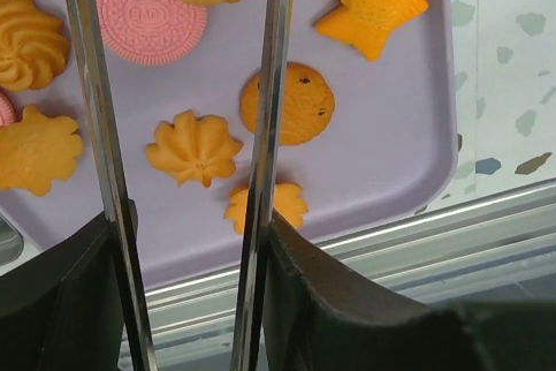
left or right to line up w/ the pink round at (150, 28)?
left
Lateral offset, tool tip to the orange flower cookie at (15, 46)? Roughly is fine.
3 in left
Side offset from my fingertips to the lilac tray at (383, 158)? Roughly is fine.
4 in right
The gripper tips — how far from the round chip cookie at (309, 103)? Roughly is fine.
3 in
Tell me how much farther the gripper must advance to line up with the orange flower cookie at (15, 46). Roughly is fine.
2 in
